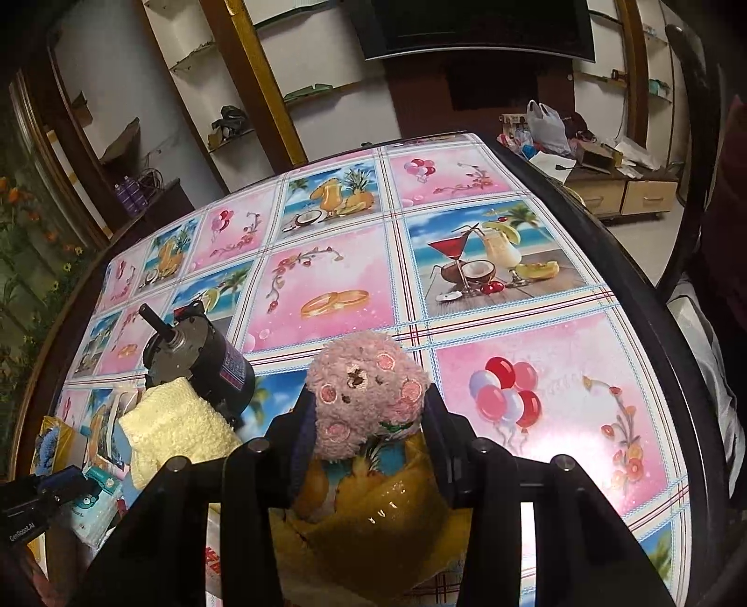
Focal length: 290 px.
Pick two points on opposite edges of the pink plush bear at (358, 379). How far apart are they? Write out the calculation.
Physical span ≈ 4.3 cm
Endpoints: (341, 336), (380, 435)
Apparent span = √((380 − 341)² + (435 − 336)²) = 106 px
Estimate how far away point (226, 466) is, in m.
0.062
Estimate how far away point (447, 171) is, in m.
0.310
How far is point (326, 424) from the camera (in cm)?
10.3
